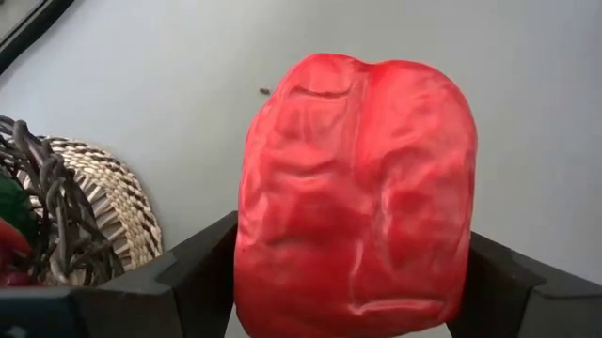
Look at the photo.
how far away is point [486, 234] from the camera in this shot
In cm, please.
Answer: Approximately 22 centimeters.
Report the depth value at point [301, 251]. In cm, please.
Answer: Approximately 7 centimeters.
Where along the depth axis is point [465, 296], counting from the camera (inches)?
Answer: Approximately 3 inches.
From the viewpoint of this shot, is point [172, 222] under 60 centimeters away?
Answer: Yes.
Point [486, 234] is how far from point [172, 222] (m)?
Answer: Approximately 0.25 meters.
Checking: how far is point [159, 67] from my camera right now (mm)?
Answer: Approximately 343 millimeters.
